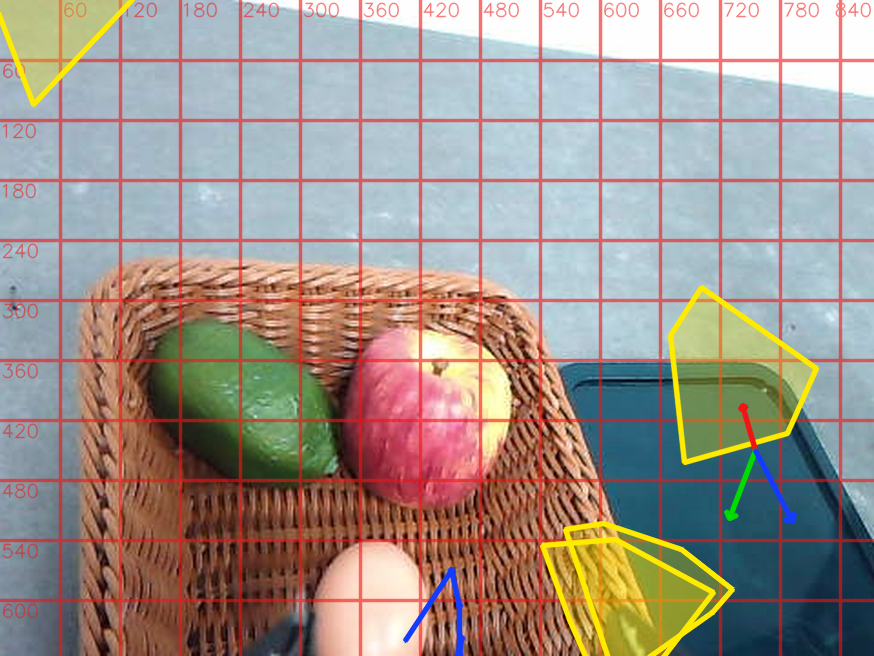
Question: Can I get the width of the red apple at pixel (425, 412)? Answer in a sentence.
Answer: From the image, the width of the red apple at pixel (425, 412) is estimated at 69 millimetres.

